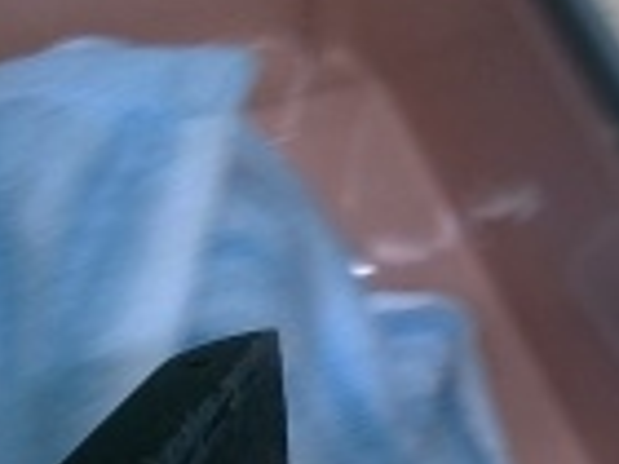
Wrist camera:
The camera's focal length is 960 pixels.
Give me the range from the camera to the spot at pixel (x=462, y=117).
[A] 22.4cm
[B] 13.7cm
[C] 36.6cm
A
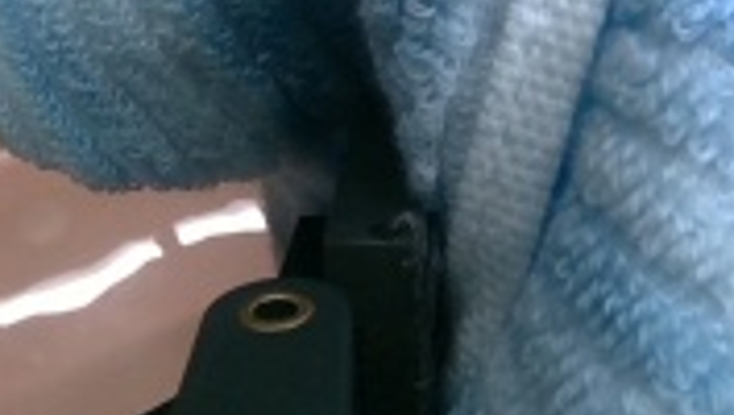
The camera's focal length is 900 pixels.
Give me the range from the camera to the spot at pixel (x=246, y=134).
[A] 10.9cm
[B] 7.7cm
A
